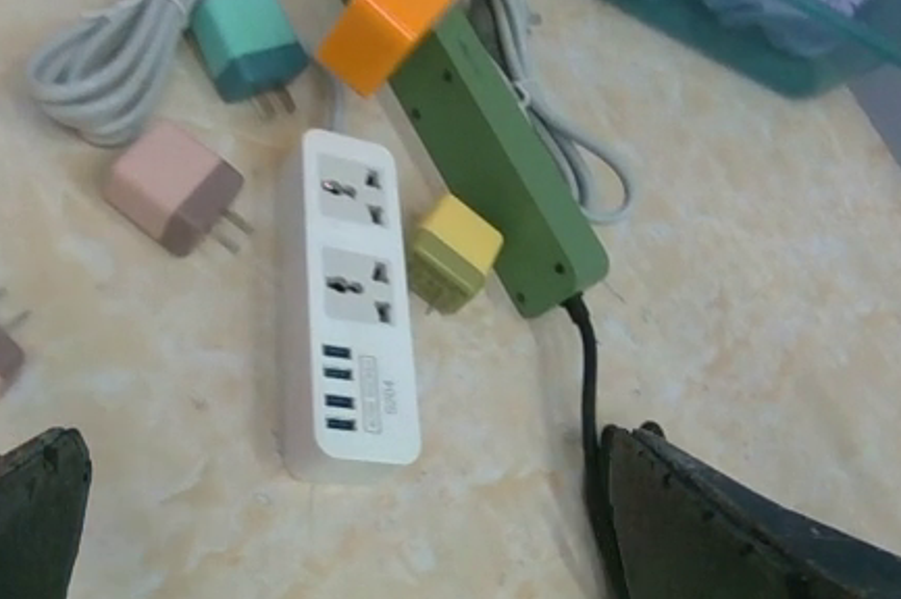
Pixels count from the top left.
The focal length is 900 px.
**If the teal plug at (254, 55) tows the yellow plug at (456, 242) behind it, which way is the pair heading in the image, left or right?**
Left

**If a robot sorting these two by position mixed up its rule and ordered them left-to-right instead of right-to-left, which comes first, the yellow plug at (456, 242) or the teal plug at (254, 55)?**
The teal plug

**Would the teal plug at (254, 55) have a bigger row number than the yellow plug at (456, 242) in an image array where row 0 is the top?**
No

